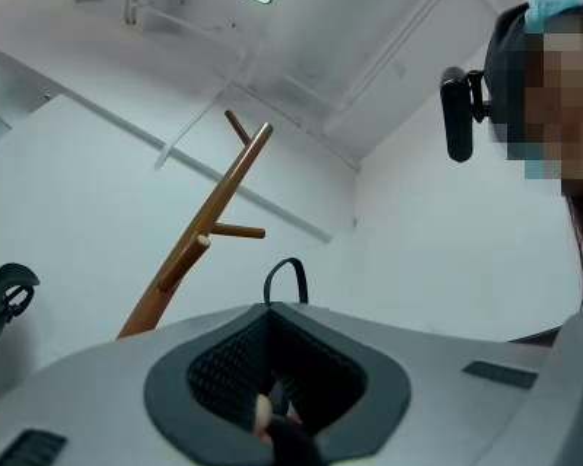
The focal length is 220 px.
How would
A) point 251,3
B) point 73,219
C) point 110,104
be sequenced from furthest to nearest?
point 251,3 → point 110,104 → point 73,219

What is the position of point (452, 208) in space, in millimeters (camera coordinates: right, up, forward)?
(865, 105, 1066)

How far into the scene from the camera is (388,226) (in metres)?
1.443

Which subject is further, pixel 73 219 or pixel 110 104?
pixel 110 104

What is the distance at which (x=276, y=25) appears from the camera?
1.390m

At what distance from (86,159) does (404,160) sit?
2138 mm

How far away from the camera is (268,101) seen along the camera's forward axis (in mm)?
1786

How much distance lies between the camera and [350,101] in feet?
5.563

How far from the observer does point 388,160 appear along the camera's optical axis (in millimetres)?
1705

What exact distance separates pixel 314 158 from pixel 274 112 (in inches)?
21.88

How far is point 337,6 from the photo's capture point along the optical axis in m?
1.194

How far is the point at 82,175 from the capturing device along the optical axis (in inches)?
34.17

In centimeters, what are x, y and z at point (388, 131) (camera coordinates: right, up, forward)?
(90.0, 88.7, 180.7)

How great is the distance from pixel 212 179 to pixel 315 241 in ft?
2.666

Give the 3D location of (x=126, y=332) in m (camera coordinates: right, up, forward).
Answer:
(-0.179, -0.119, 0.199)

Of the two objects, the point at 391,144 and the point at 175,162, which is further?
the point at 391,144

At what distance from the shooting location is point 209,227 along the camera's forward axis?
1.028 ft

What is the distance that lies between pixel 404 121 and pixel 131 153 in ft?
6.966

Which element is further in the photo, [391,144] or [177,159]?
[391,144]

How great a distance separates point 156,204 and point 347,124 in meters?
1.720

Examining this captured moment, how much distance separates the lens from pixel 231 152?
1.409 meters

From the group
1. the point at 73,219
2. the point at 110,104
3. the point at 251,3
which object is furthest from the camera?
the point at 251,3

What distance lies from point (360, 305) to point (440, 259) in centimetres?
54.4
